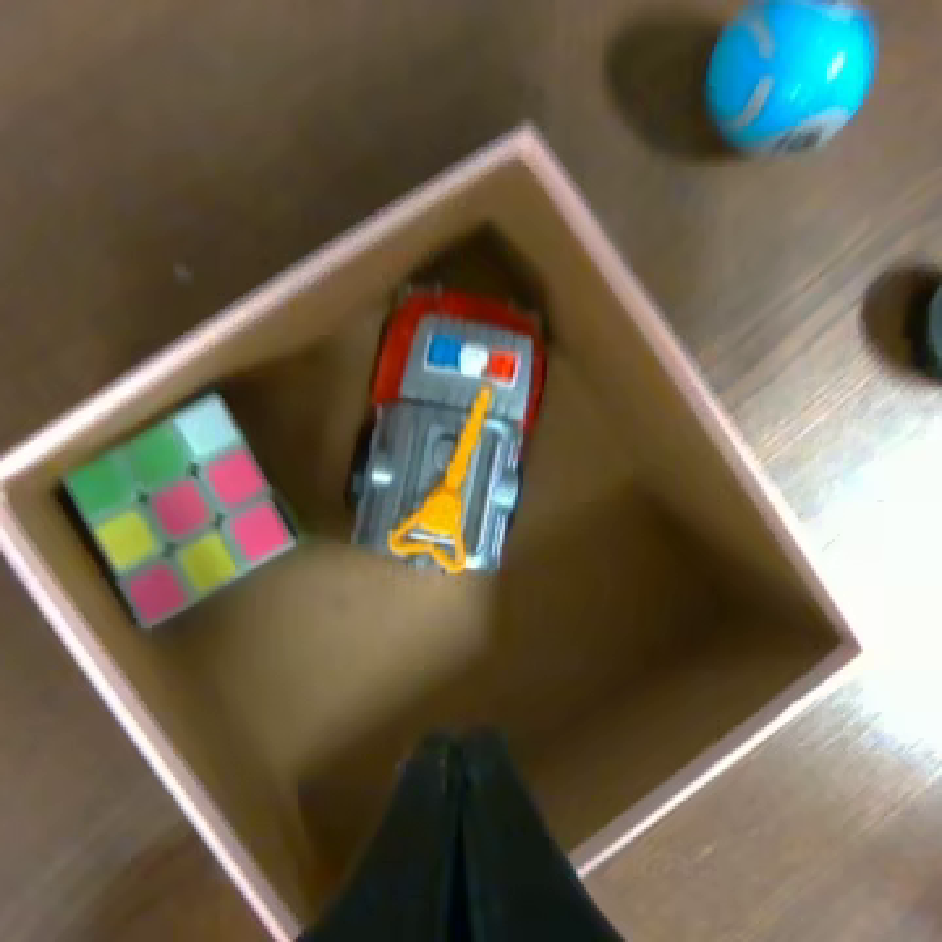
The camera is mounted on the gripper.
Prompt: If the image were flipped vertically, which would be further left, the blue ball or the coloured puzzle cube near <171, 495>?
Response: the coloured puzzle cube

Prompt: After spinning the image half a turn, is the blue ball on the left-hand side?
Response: yes

Prompt: Which image direction, left or right, takes a centred tool toward the coloured puzzle cube near <171, 495>?
Response: left

